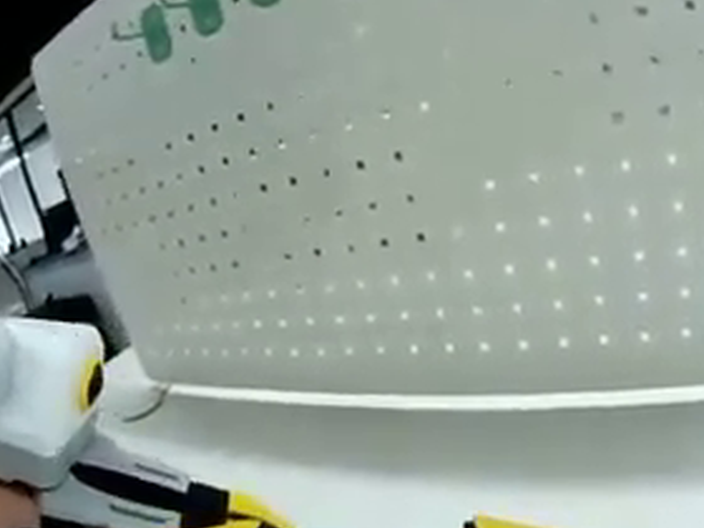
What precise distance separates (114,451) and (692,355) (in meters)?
0.336

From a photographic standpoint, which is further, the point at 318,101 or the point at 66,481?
the point at 318,101

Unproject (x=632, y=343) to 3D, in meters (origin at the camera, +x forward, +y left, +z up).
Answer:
(0.285, -0.168, -0.047)

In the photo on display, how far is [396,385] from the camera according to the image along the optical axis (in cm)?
38.1

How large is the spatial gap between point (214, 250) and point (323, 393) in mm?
143

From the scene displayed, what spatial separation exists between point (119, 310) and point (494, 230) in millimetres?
392

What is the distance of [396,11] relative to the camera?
0.273 metres

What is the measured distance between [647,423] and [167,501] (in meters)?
0.275

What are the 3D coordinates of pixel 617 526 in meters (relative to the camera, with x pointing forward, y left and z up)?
(0.216, -0.130, -0.129)

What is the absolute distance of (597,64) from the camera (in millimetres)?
237

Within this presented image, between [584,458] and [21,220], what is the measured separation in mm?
6262

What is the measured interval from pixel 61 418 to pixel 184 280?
252 millimetres

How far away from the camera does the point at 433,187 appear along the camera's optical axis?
30.7 cm

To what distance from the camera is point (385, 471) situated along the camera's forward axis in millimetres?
320

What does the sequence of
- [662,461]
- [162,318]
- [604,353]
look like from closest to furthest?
1. [662,461]
2. [604,353]
3. [162,318]

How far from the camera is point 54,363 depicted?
0.201 meters

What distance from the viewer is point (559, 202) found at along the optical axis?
27.5cm

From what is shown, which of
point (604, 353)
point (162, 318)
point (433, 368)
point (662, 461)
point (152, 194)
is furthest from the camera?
point (162, 318)

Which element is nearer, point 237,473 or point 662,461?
point 662,461

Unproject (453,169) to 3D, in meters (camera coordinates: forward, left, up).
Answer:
(0.297, -0.058, 0.054)

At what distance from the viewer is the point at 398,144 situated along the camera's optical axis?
0.306m

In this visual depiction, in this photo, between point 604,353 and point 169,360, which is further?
point 169,360

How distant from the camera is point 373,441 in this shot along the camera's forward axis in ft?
1.164
